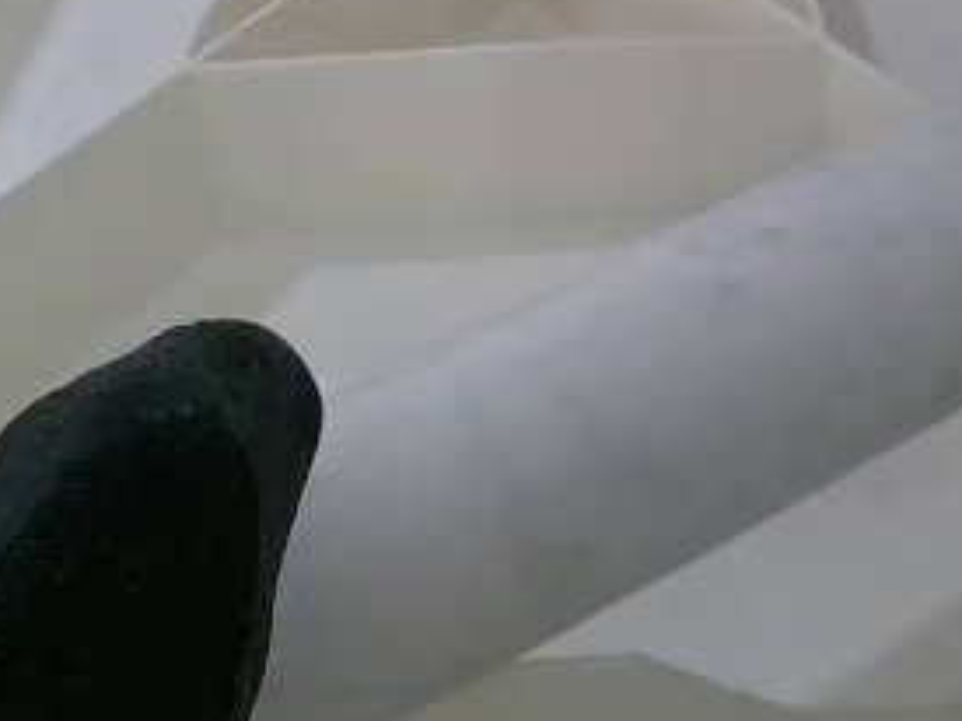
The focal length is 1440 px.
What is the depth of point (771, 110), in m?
0.229
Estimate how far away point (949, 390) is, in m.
0.129
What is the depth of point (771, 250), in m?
0.124
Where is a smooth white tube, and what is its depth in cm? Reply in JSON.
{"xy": [529, 477], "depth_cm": 11.2}
